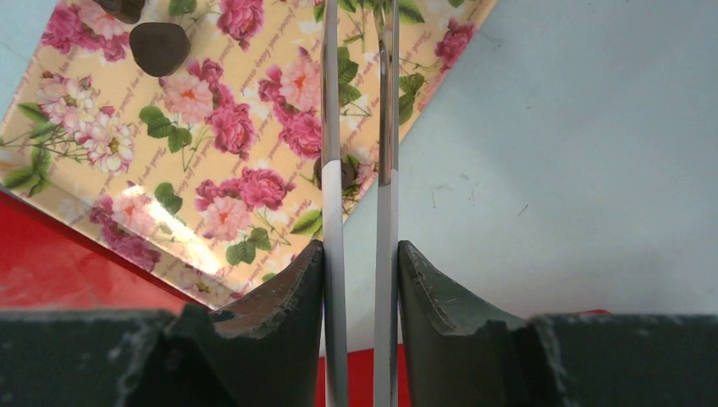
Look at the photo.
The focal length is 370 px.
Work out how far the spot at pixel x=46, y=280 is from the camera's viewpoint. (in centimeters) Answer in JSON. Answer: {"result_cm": 26.5}
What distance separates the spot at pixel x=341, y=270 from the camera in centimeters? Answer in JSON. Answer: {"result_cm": 13.3}
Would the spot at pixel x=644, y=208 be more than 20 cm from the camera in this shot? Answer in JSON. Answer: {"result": true}
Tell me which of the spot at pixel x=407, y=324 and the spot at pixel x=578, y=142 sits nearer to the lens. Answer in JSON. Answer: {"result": "spot at pixel x=407, y=324"}
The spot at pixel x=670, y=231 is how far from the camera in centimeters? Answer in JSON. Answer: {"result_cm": 27.0}
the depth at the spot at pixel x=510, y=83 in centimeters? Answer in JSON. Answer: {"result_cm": 24.4}
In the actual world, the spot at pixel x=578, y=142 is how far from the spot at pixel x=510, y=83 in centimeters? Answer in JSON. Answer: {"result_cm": 6.5}
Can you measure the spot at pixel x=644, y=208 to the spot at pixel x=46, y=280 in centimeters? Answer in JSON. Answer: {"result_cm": 44.4}
